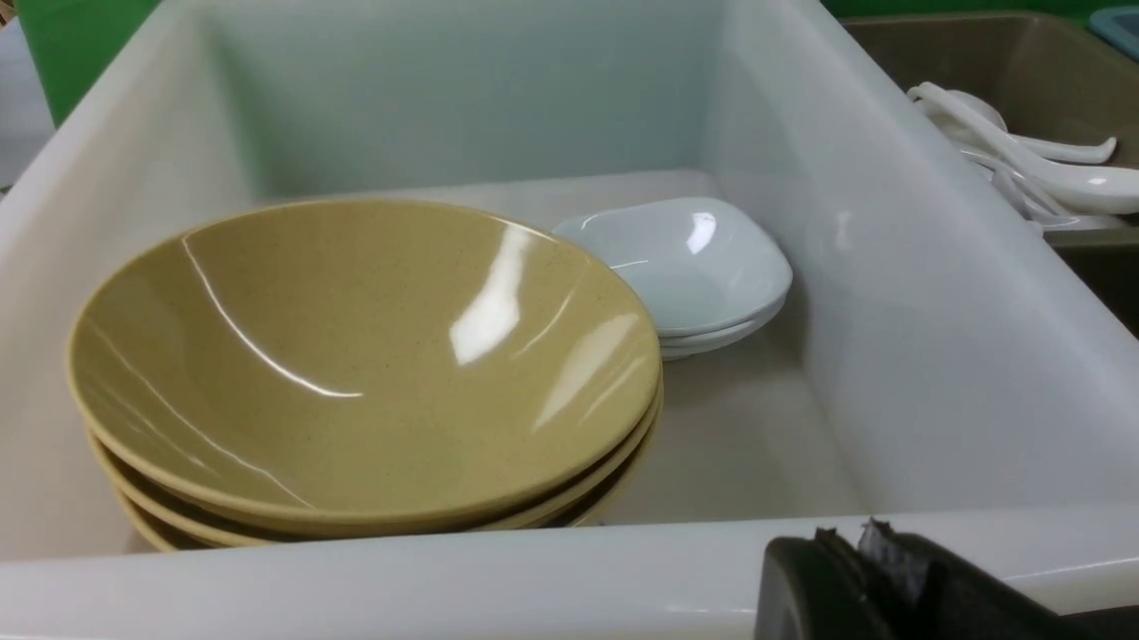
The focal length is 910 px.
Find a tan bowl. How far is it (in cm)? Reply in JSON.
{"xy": [358, 363], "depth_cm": 43.8}
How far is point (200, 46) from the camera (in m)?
0.61
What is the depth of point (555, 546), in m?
0.23
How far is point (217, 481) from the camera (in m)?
0.35
